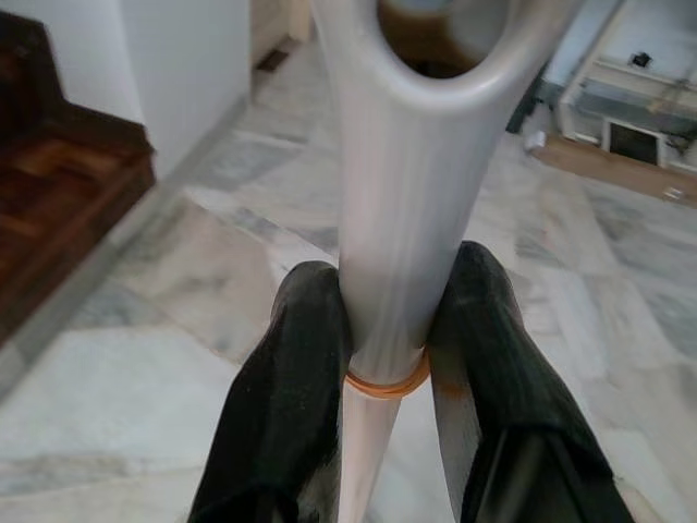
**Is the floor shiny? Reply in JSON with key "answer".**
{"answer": "yes"}

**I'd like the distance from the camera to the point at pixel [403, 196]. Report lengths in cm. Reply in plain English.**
As far as I can tell, the point at pixel [403, 196] is 6.3 cm from the camera.

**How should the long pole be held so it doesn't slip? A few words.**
Squeeze firmly from both sides

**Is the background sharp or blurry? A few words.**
Somewhat blurry

